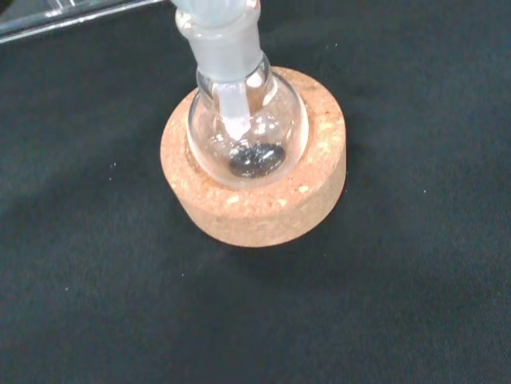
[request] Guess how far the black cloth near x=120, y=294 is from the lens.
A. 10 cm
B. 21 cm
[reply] B
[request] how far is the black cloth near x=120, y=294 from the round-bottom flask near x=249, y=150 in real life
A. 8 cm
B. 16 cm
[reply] A
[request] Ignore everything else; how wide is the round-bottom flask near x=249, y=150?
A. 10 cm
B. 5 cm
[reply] B
